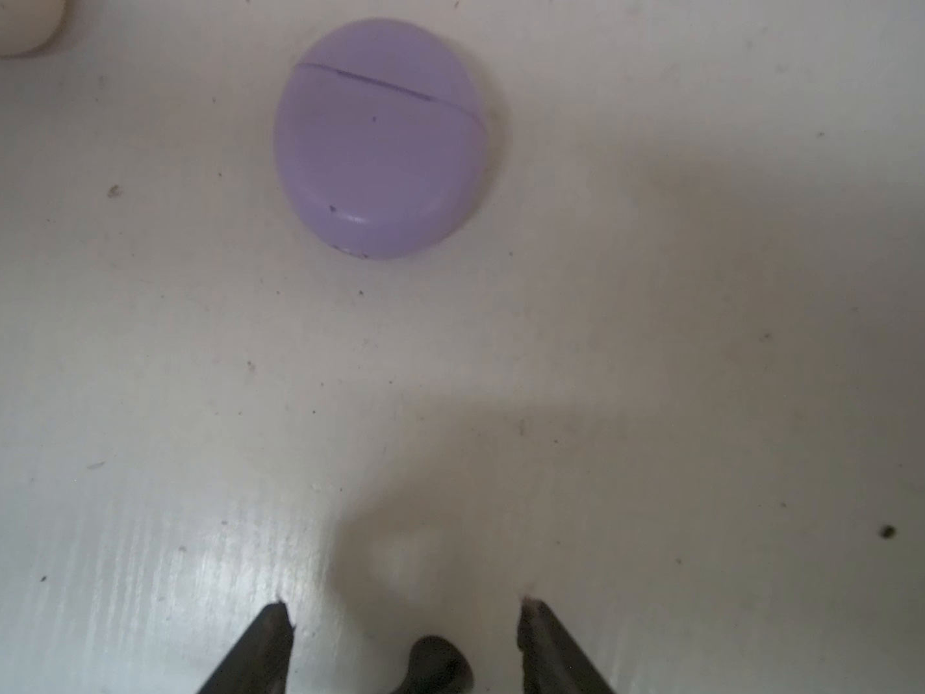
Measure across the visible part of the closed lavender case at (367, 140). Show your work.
Physical size ≈ 4.8 cm
Endpoints: (274, 151), (486, 126)
Apparent size = sqrt((486 - 274)^2 + (151 - 126)^2) = 213 px
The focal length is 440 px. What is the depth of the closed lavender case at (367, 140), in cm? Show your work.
Depth = focal length * physical size / apparent size = 440 * 4.8 / 213 = 9.9 cm
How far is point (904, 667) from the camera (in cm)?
10.8
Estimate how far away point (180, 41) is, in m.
0.116
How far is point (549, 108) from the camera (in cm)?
11.3
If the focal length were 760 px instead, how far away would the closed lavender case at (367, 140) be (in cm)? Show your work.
Depth = focal length * physical size / apparent size = 760 * 4.8 / 213 = 17.1 cm
